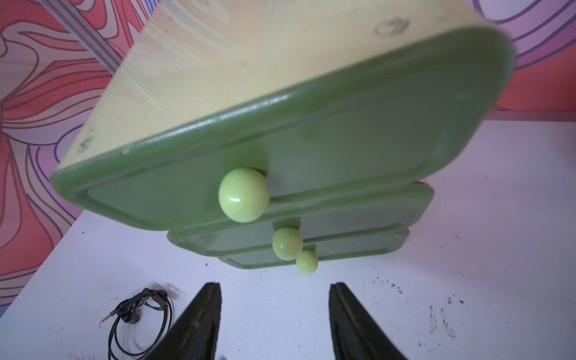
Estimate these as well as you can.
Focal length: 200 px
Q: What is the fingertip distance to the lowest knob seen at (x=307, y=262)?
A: That's about 0.119 m.
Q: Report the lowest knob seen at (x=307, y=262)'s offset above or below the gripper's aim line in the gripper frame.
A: Shift 0.075 m down.
